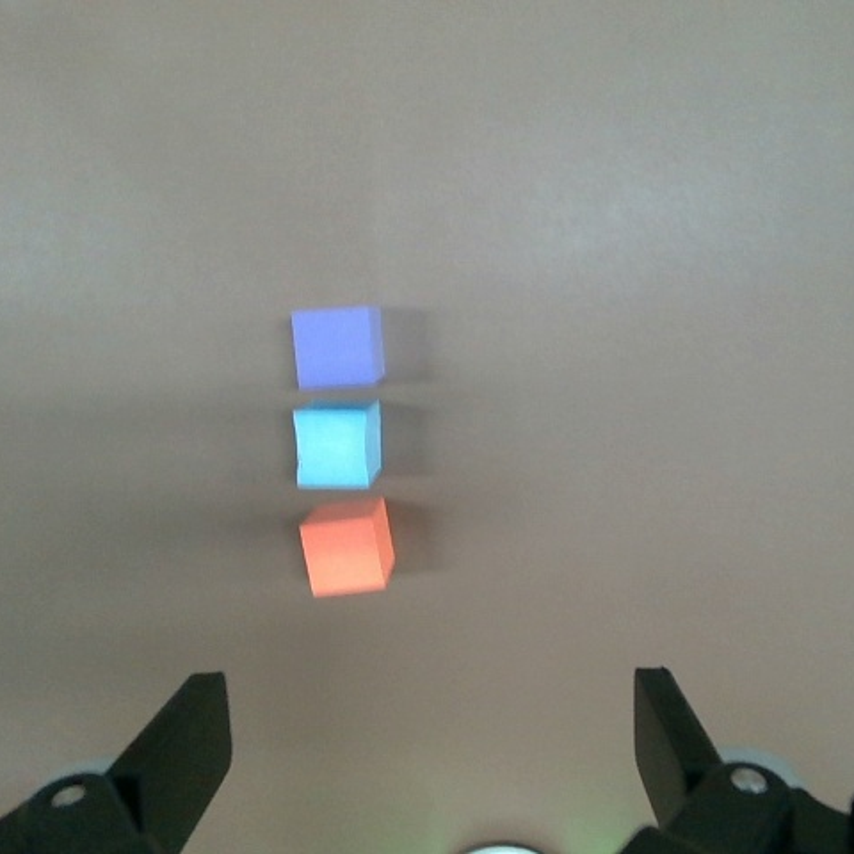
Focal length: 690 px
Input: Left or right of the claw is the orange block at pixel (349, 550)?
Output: Left.
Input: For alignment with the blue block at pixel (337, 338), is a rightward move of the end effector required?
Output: No.
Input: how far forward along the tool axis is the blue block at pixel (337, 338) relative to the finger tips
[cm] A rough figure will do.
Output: 37 centimetres.
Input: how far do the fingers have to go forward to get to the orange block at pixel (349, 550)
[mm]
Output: 396 millimetres.
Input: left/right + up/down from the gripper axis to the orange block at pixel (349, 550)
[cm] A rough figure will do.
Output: 9 centimetres to the left / 9 centimetres down.
